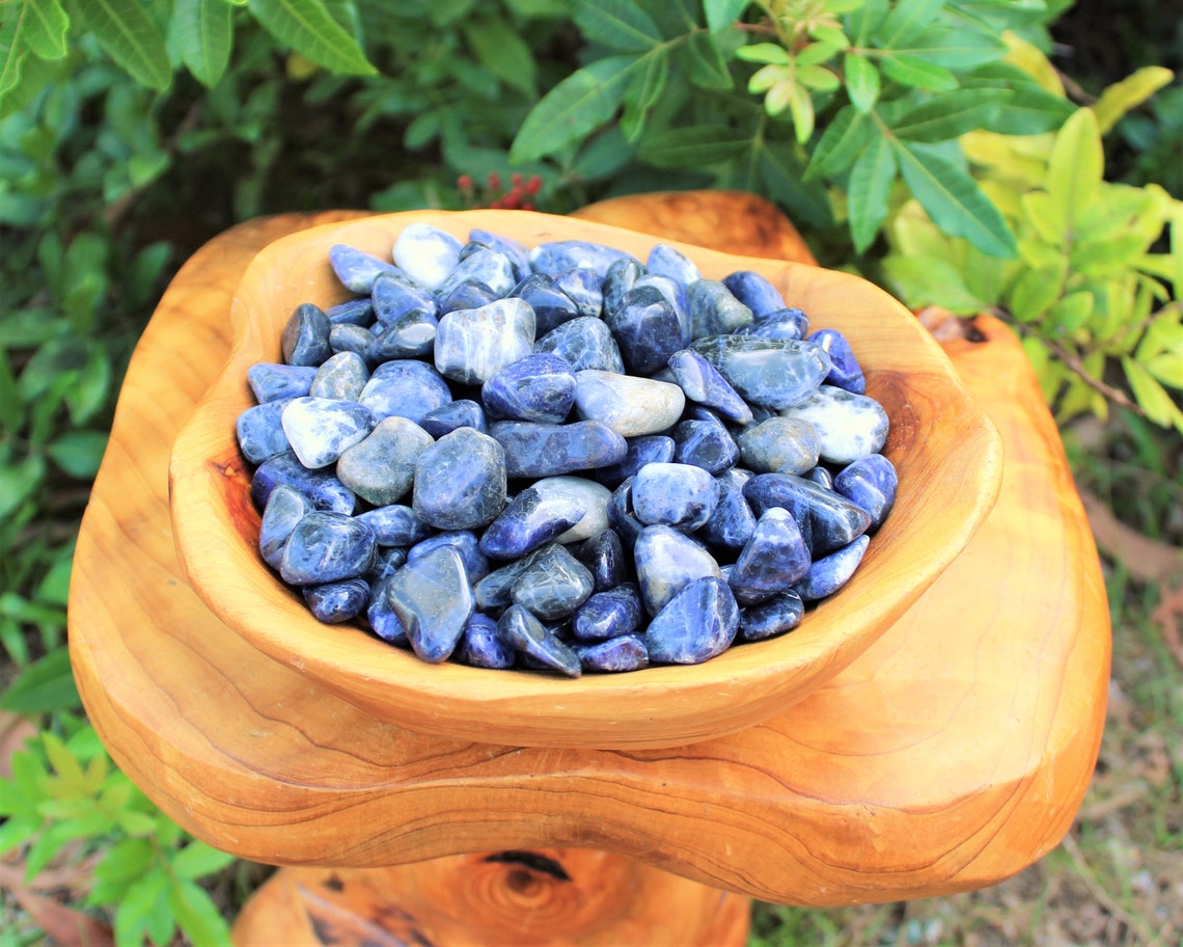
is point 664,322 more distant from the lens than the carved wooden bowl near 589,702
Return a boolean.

True

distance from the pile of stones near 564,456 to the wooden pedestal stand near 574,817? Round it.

~9 centimetres

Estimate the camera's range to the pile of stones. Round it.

~39 centimetres

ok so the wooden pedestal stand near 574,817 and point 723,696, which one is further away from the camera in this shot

The wooden pedestal stand near 574,817

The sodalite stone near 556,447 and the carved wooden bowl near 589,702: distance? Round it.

~8 centimetres

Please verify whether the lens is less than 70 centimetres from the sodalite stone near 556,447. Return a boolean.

True

